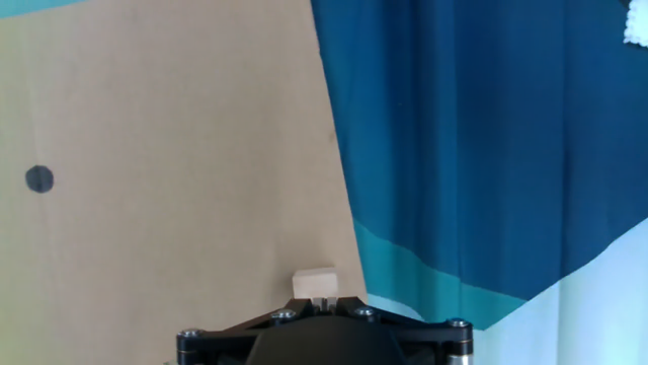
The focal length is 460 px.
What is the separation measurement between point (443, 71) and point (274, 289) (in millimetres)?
198

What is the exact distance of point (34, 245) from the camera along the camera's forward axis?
13.14 inches

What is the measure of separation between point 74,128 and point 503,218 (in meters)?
0.328

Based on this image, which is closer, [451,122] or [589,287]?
[451,122]

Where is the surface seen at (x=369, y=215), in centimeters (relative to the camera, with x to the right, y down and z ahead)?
(3.1, 2.0, 34.6)

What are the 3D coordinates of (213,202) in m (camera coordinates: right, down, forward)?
(-0.085, 0.010, 0.339)

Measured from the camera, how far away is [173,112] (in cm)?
34.1

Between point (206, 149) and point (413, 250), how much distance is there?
0.563 ft

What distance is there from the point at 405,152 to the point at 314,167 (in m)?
0.070

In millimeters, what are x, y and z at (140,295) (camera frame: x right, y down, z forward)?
(-137, 77, 335)

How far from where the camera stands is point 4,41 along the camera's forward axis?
13.41 inches

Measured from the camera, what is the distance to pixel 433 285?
0.322m

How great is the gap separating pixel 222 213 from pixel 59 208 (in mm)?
118

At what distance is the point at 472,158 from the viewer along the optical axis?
351mm

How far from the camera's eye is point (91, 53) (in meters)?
0.342

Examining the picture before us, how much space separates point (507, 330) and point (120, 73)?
34.7 cm

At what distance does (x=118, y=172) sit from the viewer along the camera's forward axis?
0.338 metres

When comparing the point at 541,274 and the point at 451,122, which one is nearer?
the point at 451,122

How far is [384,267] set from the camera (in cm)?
34.4

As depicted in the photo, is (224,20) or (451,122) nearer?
(451,122)

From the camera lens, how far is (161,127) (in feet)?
1.117
